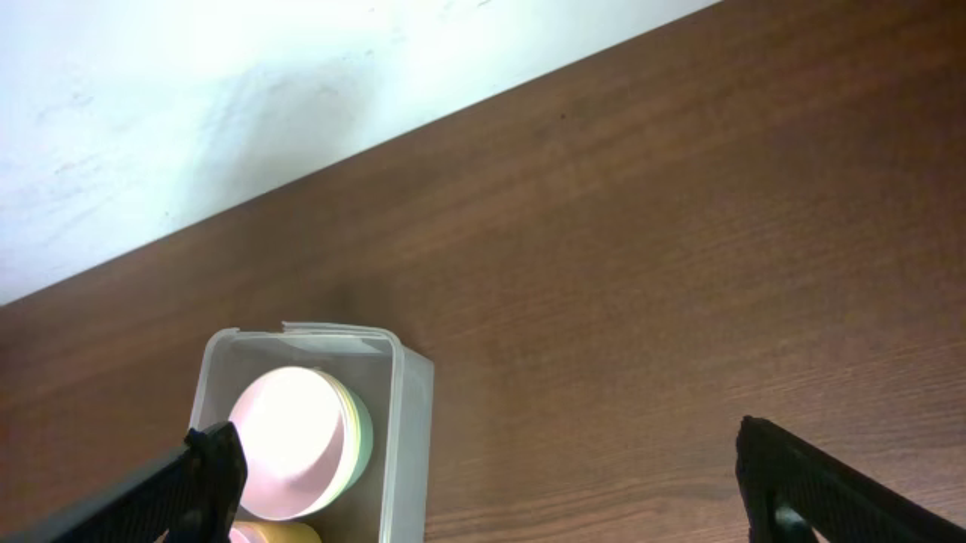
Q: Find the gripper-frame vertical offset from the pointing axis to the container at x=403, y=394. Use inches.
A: Go 6.9 inches down.
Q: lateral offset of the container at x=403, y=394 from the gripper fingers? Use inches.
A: That's 2.4 inches to the left.
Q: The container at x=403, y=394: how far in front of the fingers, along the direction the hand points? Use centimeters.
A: 23.5 centimeters forward.
